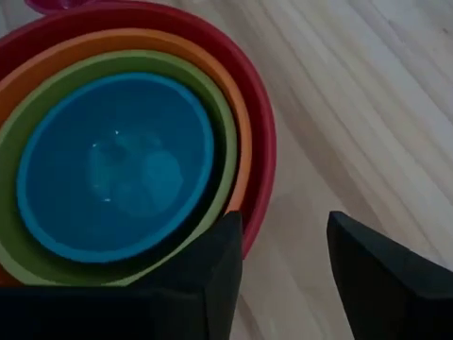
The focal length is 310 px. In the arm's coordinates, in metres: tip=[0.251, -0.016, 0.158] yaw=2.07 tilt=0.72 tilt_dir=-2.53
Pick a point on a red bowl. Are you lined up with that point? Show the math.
Red bowl: pixel (104, 15)
Where the gripper would land if lowered straight down: (285, 262)
Gap right in the image ≈ -0.138 m
Gap up in the image ≈ 0.185 m
Image right, in the arm's axes = (cos(yaw), sin(yaw)) = (cos(2.07), sin(2.07)) = (-0.479, 0.878)
Image up, in the arm's axes = (-sin(yaw), cos(yaw)) = (-0.878, -0.479)
Move = gap right × image right + gap up × image up = -0.138 × (-0.479, 0.878) + 0.185 × (-0.878, -0.479) = (-0.096, -0.210) m
New position = tip + move = (0.251, -0.016) + (-0.096, -0.210) = (0.155, -0.226) m
Length of the move = √((-0.096)² + (-0.210)²) = 0.231 m
Lined up (within 0.02 m)? 0.231 ≥ 0.02, so no
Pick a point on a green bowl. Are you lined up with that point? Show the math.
Green bowl: pixel (37, 267)
Where the gripper would land if lowered straight down: (285, 262)
Gap right in the image ≈ -0.165 m
Gap up in the image ≈ -0.009 m
Image right, in the arm's axes = (cos(yaw), sin(yaw)) = (cos(2.07), sin(2.07)) = (-0.479, 0.878)
Image up, in the arm's axes = (-sin(yaw), cos(yaw)) = (-0.878, -0.479)
Move = gap right × image right + gap up × image up = -0.165 × (-0.479, 0.878) + (-0.009) × (-0.878, -0.479) = (0.087, -0.141) m
New position = tip + move = (0.251, -0.016) + (0.087, -0.141) = (0.338, -0.157) m
Length of the move = √(0.087² + (-0.141)²) = 0.166 m
Lined up (within 0.02 m)? 0.166 ≥ 0.02, so no
